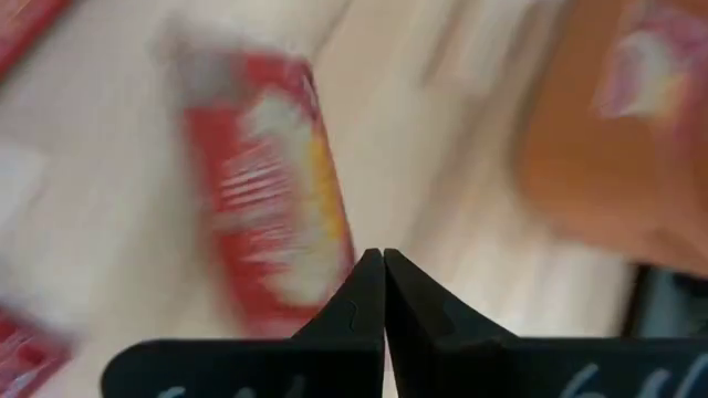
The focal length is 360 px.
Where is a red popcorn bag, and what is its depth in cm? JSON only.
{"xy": [251, 116], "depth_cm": 19.6}
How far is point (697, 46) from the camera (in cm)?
29.5
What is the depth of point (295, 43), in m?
0.222
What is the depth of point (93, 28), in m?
0.177
